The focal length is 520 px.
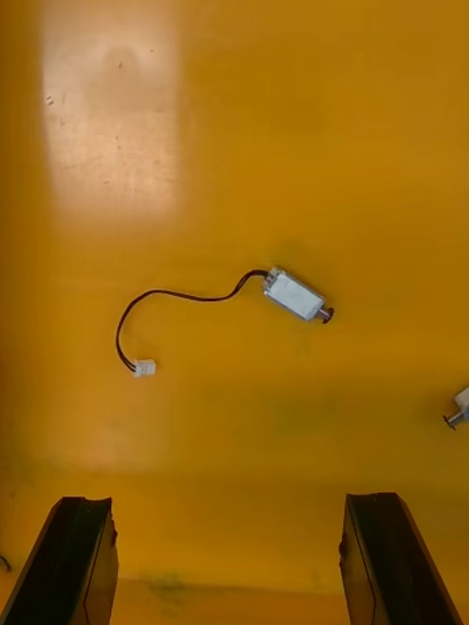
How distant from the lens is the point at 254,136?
184 mm

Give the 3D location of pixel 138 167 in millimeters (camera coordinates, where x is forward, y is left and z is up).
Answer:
(187, 36, 54)

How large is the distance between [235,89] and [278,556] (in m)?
0.193

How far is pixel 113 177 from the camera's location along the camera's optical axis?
0.188 m

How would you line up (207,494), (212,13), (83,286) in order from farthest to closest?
1. (207,494)
2. (83,286)
3. (212,13)

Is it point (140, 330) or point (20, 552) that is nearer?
point (140, 330)

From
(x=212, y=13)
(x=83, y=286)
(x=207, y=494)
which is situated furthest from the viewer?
(x=207, y=494)

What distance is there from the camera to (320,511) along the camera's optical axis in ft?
0.736

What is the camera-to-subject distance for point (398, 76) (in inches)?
6.98

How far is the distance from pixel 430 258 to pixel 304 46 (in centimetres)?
9.1

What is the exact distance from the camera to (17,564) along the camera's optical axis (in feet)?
0.764

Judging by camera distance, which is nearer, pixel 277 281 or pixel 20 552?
pixel 277 281

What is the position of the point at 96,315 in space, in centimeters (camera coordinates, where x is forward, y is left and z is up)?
(20.2, 5.4, -0.1)

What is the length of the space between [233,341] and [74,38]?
12.6cm

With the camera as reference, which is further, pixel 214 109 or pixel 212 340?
pixel 212 340

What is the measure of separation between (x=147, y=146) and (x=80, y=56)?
0.039m

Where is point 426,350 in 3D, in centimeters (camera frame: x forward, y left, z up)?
(20.5, -7.6, -1.5)

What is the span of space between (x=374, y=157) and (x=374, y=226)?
0.082 feet

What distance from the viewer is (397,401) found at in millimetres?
211

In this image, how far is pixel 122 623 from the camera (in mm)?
218

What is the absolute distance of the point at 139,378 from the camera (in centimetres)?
20.9

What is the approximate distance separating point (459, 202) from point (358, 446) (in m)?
0.105

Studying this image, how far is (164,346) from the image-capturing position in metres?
0.205
